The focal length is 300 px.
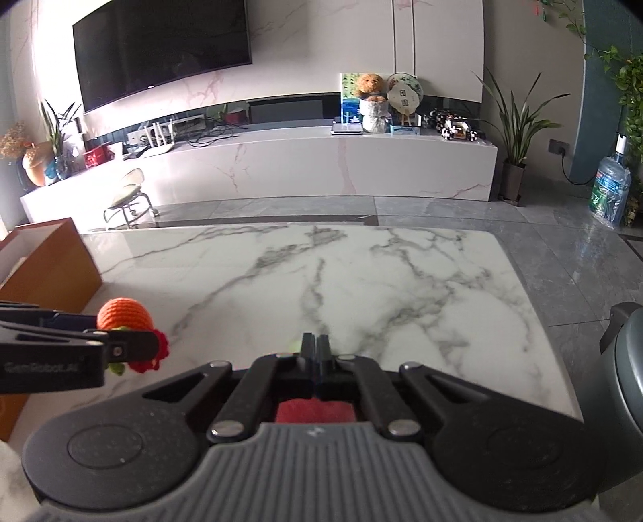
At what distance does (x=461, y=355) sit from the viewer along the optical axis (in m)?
0.254

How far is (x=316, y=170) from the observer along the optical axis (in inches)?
54.85

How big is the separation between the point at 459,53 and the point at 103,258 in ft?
5.633

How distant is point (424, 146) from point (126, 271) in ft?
4.297

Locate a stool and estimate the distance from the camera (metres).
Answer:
(129, 201), 1.301 metres

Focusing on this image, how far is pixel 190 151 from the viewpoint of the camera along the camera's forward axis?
4.466 feet

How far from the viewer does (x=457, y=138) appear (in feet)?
4.106

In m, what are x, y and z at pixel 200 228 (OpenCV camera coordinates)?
(-0.195, -0.070, 0.474)

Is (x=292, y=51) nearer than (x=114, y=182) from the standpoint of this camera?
Yes

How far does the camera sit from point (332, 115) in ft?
4.834

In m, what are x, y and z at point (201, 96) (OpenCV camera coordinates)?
(-0.655, -0.977, 1.404)

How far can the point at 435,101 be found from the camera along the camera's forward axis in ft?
4.385

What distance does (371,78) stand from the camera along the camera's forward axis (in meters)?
1.216

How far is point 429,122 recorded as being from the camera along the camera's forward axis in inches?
54.52

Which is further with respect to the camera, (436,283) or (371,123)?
(371,123)

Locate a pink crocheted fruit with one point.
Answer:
(316, 412)

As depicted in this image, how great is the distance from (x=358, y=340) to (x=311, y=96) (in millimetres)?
1527

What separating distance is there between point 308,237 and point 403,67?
135.3 cm

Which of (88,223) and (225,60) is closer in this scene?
(225,60)
